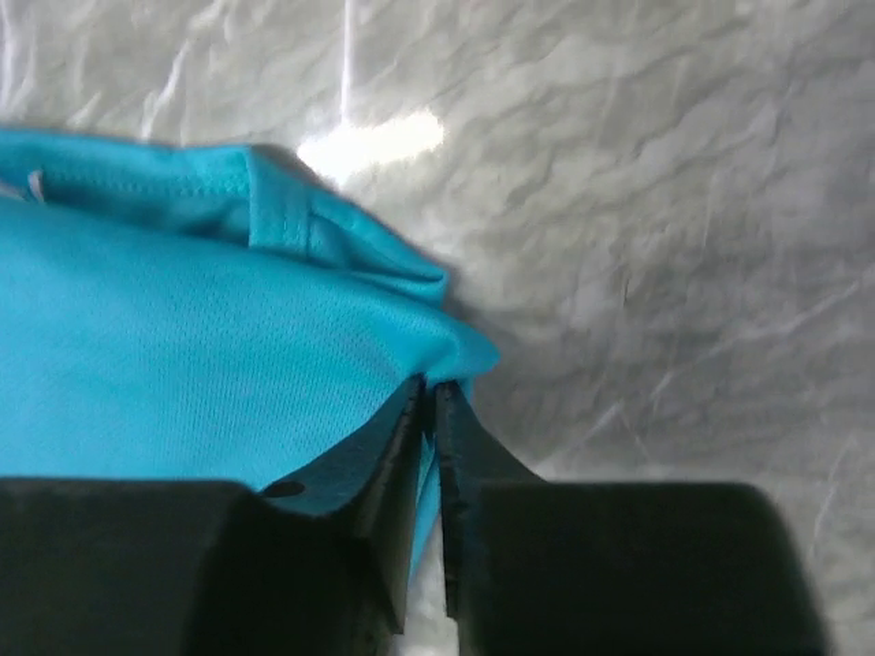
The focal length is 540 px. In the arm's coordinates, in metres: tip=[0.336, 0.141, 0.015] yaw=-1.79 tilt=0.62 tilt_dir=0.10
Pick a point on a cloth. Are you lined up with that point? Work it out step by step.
Cloth: at (211, 317)
Where the gripper would land if it went straight down: (431, 387)
Gap right in the picture ≈ -0.054 m
Gap up in the picture ≈ 0.023 m
Picture right, in the arm's axes = (cos(yaw), sin(yaw)) = (cos(-1.79), sin(-1.79)) = (-0.217, -0.976)
Picture up, in the arm's axes = (-sin(yaw), cos(yaw)) = (0.976, -0.217)
Move = gap right · picture right + gap up · picture up = -0.054 · (-0.217, -0.976) + 0.023 · (0.976, -0.217) = (0.034, 0.048) m
Goal = tip + move = (0.336, 0.141) + (0.034, 0.048) = (0.370, 0.189) m
Length of the move = √(0.034² + 0.048²) = 0.059 m
Lined up (within 0.02 m)? 0.059 ≥ 0.02, so no
